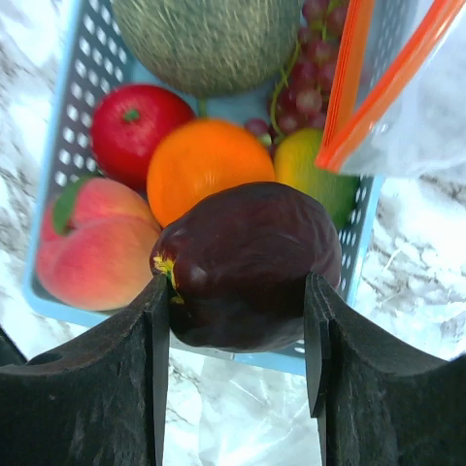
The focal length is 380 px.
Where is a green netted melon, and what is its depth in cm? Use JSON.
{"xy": [204, 39], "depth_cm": 21.6}
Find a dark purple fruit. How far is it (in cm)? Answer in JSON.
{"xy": [248, 262], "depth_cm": 13.0}
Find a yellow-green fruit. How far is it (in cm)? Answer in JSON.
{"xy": [320, 180], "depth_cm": 24.2}
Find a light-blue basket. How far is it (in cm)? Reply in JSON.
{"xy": [73, 126], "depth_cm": 25.6}
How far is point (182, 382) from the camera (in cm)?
32.5
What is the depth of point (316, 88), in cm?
26.9
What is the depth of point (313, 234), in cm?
14.3
